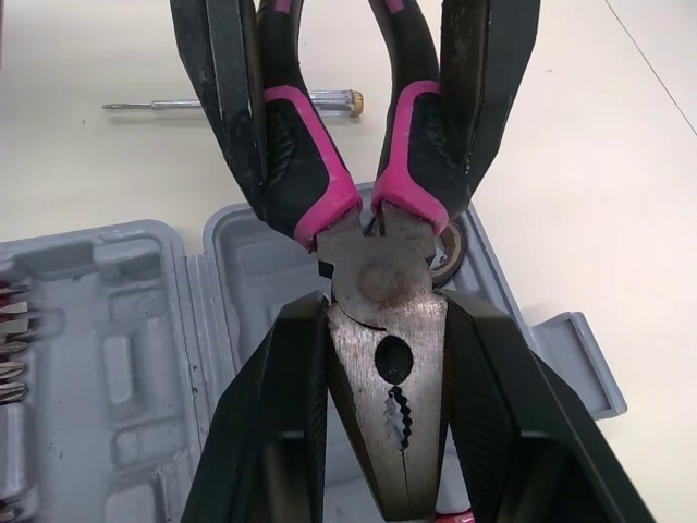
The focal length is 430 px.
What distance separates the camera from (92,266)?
6.83 inches

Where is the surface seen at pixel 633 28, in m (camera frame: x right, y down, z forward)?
(0.206, -0.174, 0.305)

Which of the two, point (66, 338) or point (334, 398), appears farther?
point (66, 338)

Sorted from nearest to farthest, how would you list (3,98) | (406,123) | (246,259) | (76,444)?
1. (406,123)
2. (76,444)
3. (246,259)
4. (3,98)

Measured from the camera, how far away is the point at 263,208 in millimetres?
91

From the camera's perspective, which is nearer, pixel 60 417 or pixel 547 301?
pixel 60 417

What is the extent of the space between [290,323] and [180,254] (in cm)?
10.5

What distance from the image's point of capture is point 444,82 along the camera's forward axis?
0.095 m

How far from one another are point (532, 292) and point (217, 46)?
181mm

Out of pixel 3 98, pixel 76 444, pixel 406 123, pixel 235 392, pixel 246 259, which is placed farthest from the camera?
pixel 3 98

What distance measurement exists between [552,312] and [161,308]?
0.583 feet

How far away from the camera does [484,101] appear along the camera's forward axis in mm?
84

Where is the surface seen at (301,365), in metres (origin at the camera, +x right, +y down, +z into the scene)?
(-0.008, 0.016, 0.067)

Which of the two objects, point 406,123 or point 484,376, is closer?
point 484,376

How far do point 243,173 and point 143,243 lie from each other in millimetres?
100

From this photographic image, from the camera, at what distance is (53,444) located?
0.492 feet

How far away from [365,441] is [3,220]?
0.197m

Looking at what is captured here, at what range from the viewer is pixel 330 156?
9.0cm

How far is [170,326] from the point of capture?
170mm

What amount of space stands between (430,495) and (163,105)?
0.717 feet

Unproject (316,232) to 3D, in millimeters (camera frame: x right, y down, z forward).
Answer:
(-7, -7, 89)

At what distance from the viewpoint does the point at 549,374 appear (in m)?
0.067

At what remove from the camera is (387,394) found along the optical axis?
0.256 feet
